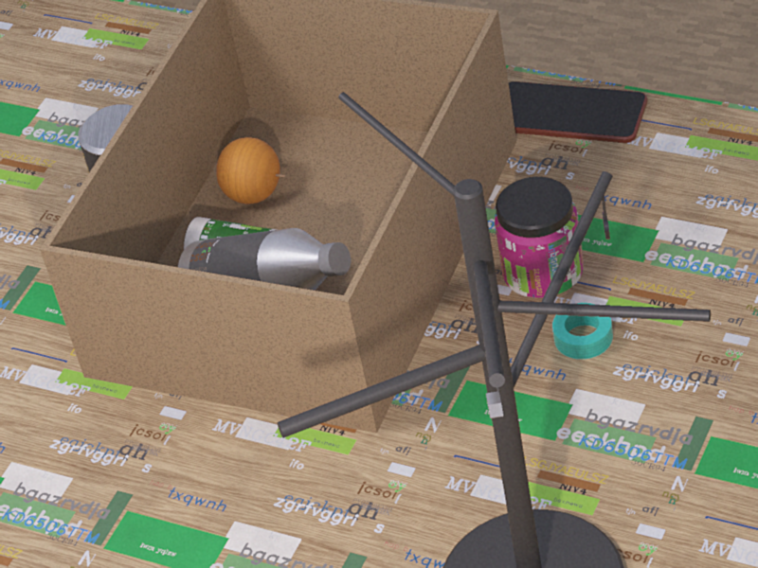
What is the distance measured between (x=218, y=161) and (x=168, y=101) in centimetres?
8.6

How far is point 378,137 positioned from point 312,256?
0.31m

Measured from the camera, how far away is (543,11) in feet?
13.14

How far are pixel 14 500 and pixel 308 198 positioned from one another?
1.458ft

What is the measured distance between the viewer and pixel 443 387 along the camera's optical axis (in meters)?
2.13

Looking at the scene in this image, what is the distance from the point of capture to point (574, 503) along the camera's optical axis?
2.02 meters

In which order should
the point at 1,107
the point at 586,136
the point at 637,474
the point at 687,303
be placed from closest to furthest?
the point at 637,474 < the point at 687,303 < the point at 586,136 < the point at 1,107

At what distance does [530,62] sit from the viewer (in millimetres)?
3913

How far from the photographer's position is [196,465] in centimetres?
211.0

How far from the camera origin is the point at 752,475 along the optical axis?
2008 millimetres

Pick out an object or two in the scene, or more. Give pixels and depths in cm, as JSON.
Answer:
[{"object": "bottle", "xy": [269, 257], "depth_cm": 211.7}]

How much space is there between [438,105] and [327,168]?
0.423 feet

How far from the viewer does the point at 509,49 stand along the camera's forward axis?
3.94m

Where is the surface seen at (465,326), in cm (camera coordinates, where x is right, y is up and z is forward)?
(8.1, -3.9, 218.4)

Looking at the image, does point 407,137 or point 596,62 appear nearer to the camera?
point 407,137

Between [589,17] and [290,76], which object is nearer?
[290,76]

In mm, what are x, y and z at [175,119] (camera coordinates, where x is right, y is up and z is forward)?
(-200, 161, 2292)

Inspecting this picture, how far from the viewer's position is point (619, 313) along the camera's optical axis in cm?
168.4
